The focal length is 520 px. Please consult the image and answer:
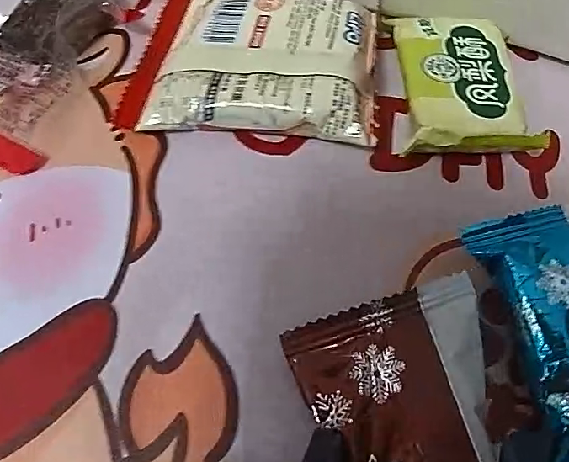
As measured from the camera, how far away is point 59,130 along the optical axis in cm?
17.2

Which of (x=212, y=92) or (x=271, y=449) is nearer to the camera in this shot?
(x=271, y=449)

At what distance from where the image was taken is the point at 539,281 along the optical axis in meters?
0.127

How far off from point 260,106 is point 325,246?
48mm

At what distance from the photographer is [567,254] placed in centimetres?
13.0

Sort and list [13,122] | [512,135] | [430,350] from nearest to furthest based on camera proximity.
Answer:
1. [430,350]
2. [512,135]
3. [13,122]

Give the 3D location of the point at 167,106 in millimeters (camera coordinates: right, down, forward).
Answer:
(-39, -40, 162)

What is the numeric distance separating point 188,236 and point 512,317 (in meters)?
0.096

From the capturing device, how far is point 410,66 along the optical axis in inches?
6.48

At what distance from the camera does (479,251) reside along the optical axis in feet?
0.445

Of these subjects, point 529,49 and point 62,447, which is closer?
point 62,447

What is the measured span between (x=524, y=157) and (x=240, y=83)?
0.329 feet

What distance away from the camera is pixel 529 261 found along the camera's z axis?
131mm

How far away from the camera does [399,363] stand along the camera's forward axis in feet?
0.409

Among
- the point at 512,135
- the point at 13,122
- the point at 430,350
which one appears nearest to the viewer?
the point at 430,350

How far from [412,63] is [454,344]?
0.095m

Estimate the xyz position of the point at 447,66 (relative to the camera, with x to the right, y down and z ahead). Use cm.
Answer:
(5.2, -5.7, 16.3)

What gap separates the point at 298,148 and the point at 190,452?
97 millimetres

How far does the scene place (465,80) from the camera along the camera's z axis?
16.0cm

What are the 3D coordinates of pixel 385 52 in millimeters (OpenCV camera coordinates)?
(35, -68, 186)

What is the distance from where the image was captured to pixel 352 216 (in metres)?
0.156
